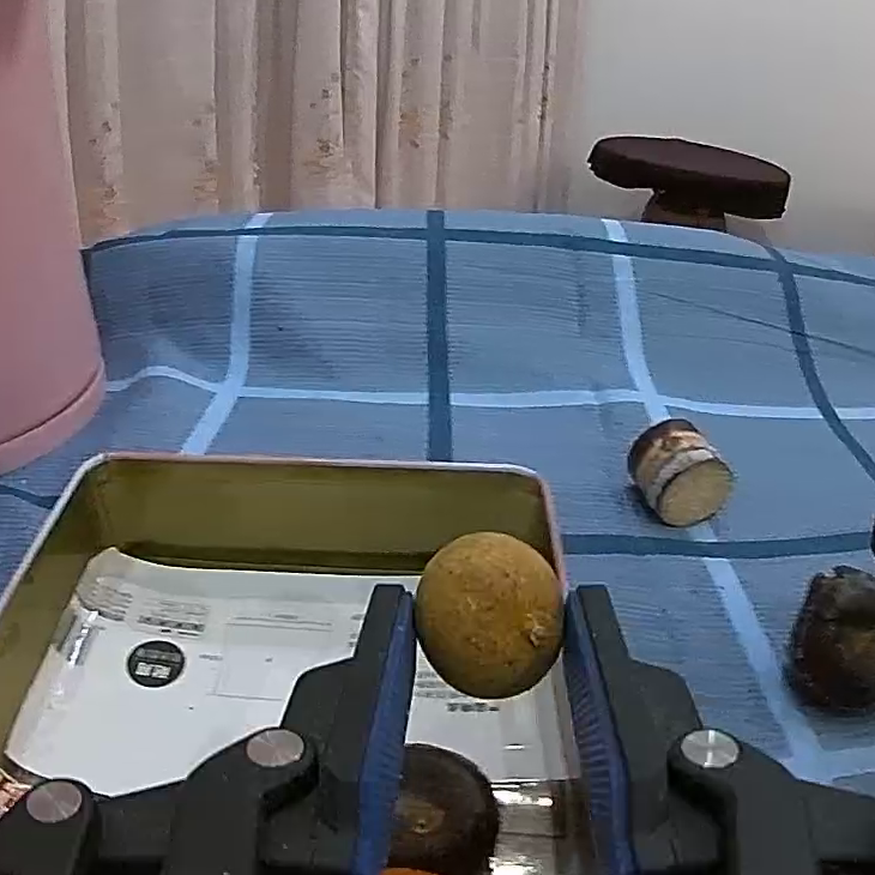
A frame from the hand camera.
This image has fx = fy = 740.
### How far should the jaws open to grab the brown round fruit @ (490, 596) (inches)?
0.9

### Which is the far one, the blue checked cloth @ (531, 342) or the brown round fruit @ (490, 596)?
blue checked cloth

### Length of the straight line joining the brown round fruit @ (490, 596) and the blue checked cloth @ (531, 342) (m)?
0.276

